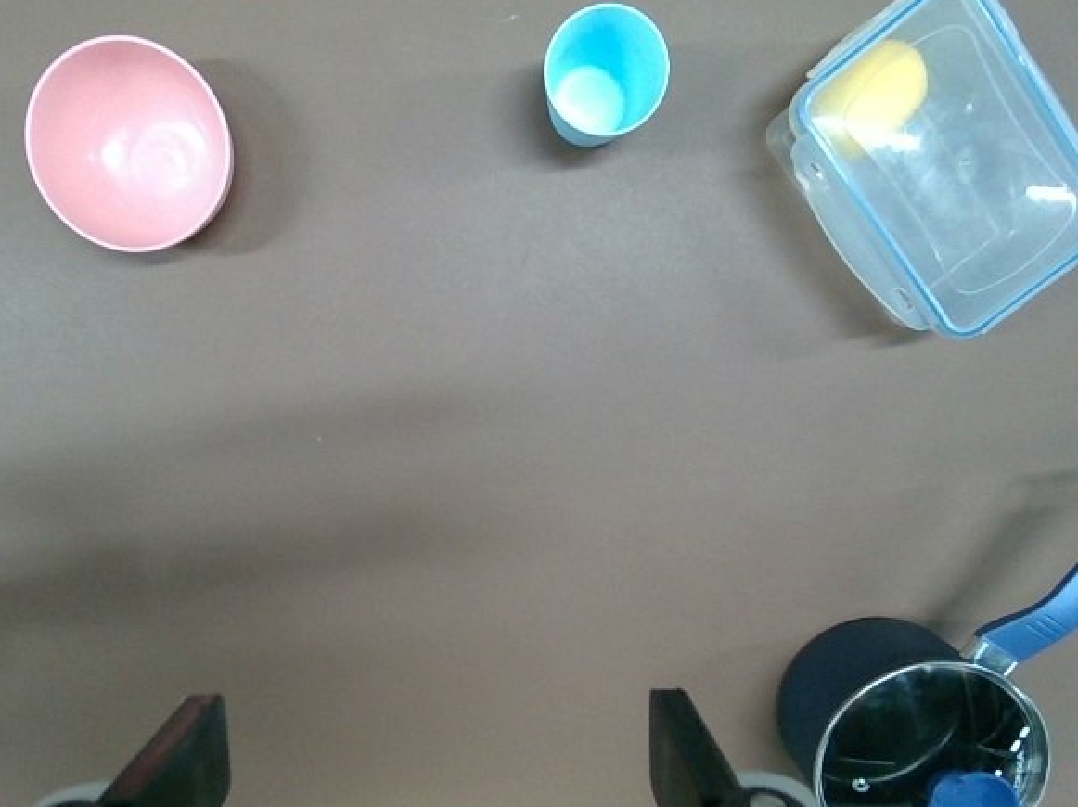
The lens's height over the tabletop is 54.8 centimeters.
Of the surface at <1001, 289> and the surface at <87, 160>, the surface at <87, 160> is lower.
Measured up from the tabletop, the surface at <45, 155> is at 4.6 centimeters.
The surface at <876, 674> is 7.8 centimeters above the tabletop.
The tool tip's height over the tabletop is 39.7 centimeters.
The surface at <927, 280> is 6.1 centimeters above the tabletop.
